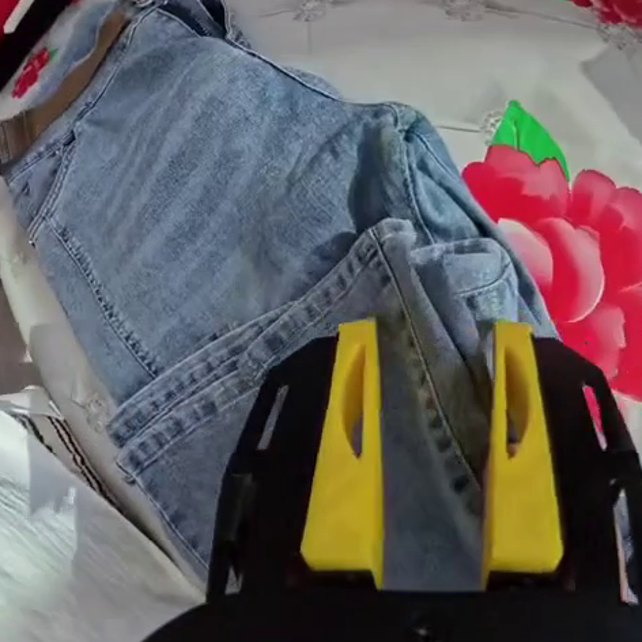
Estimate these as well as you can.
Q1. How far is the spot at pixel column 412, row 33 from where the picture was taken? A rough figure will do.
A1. 8 in.

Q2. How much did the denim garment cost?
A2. Can't tell from the photo

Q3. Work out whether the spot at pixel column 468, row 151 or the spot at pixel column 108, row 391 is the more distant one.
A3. The spot at pixel column 108, row 391.

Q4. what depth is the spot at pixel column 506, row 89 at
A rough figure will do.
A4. 7 in.

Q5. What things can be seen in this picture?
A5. Blue jeans, a floral-printed surface, white fabric, a black and yellow gripper

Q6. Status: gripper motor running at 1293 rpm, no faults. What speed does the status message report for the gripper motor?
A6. The gripper motor is running at 1293 rpm.

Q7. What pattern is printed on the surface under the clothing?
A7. Large red flowers on white

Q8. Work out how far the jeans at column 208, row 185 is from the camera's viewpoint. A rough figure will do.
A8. 8 in.

